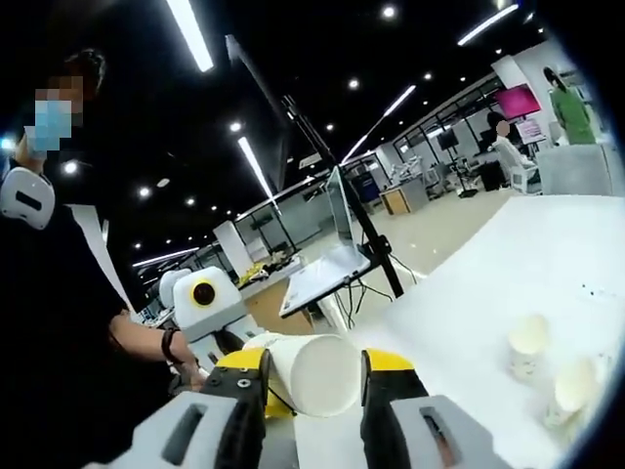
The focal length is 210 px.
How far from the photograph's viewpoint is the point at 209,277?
0.203 meters

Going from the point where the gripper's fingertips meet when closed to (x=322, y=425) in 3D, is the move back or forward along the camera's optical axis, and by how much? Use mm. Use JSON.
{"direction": "forward", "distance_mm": 140}

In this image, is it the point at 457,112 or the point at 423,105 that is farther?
the point at 423,105

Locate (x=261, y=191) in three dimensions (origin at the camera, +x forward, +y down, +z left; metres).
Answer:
(4.832, -1.473, 1.299)

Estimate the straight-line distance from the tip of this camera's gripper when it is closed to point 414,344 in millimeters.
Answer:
334

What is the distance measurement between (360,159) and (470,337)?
17.494ft

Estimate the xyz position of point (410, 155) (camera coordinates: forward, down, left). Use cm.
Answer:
(469.8, -256.8, -263.5)

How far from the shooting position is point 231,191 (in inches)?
164.29

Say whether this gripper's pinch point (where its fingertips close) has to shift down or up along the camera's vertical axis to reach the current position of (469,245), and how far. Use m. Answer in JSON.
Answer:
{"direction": "up", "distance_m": 0.071}

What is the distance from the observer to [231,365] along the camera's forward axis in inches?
3.30

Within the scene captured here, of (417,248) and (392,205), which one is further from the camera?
(392,205)

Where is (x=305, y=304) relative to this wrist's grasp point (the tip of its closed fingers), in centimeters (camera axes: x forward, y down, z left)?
(37.7, 8.1, 3.2)

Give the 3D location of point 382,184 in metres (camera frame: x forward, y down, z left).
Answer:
(4.993, -1.742, -1.809)

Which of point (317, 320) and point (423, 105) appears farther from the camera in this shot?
point (423, 105)

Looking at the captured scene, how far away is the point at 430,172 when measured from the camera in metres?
4.092

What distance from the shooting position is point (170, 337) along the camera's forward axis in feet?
0.778

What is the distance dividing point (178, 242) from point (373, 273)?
15.278 ft

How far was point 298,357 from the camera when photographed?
9.7cm

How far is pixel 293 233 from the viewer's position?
5.082 meters

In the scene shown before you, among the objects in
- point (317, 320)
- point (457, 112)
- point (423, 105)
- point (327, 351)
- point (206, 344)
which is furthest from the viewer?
point (423, 105)

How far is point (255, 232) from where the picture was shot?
5.045 m

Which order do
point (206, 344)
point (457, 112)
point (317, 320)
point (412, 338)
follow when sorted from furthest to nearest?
point (457, 112)
point (317, 320)
point (412, 338)
point (206, 344)

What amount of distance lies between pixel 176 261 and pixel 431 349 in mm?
5912

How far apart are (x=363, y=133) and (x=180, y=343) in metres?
5.302

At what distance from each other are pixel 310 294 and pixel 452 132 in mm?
3971

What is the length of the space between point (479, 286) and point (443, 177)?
4.793 m

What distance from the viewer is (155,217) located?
316.3 centimetres
